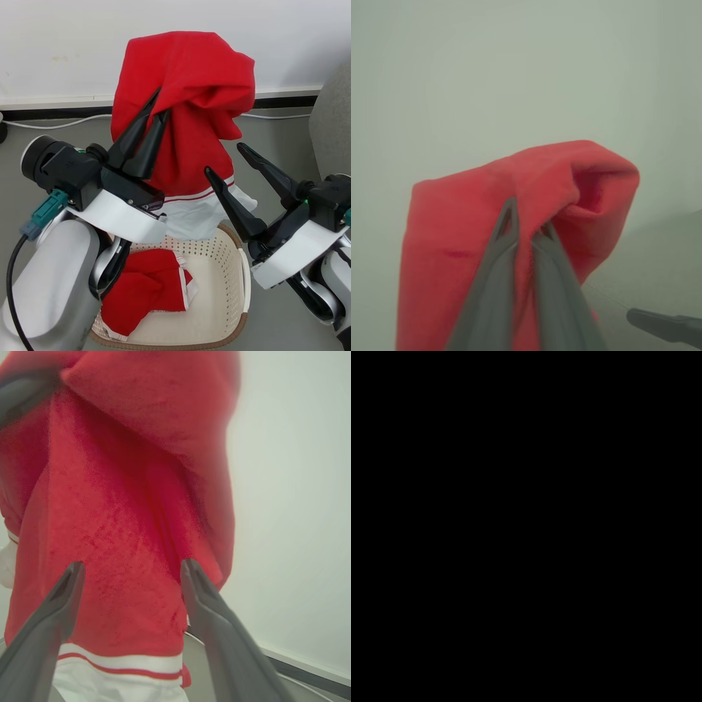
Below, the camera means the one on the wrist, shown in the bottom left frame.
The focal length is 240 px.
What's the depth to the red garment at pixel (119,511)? Around 12.7 cm.
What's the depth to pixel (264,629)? Around 65.6 cm.
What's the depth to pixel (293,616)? Around 60.9 cm.
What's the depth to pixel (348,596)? Around 53.9 cm.
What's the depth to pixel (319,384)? Around 45.4 cm.
